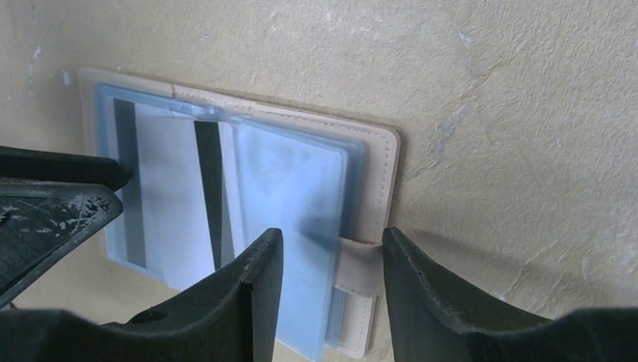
1. Check whether pixel (287, 21) lies at a greater depth than pixel (342, 355). Format: JSON
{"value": false}
2. Let me know the depth of pixel (529, 322). (Unit: mm) Format: JSON
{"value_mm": 72}
3. Checking: how far is pixel (344, 295) from my camera right now? (Unit: mm) Format: JSON
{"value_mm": 173}
